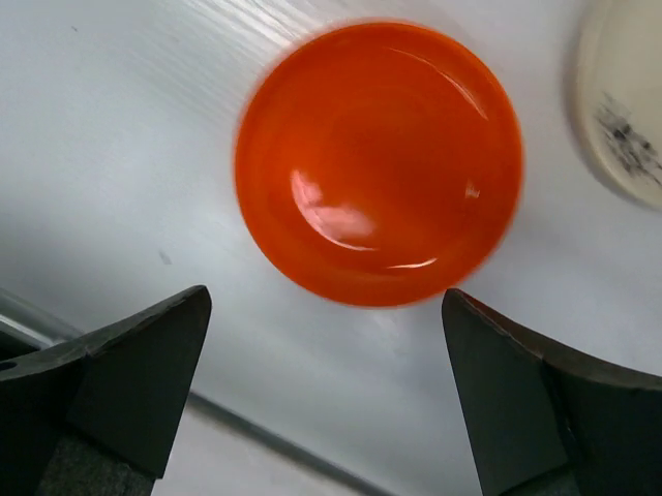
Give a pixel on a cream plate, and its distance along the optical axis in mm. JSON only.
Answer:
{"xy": [621, 114], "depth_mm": 210}

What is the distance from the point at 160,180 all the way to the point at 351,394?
0.601 feet

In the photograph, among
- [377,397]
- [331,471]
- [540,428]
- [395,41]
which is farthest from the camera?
[331,471]

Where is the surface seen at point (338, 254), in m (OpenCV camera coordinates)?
(-0.001, 0.006, 0.237)

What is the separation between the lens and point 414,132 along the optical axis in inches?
8.39

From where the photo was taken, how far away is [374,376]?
27.1 cm

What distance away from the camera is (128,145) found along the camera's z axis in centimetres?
22.5

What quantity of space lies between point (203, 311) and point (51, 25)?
0.180 m

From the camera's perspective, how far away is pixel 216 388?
0.916 ft

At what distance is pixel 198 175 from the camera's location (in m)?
0.230

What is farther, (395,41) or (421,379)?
(421,379)

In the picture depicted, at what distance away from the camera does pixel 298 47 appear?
205mm

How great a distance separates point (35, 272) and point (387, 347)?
22.9 cm

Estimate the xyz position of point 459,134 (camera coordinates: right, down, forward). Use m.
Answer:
(0.062, -0.058, 0.211)

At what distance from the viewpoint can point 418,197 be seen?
0.224 metres

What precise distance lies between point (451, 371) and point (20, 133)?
29.6 cm

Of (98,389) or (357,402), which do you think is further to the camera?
(357,402)

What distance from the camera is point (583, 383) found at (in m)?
0.064
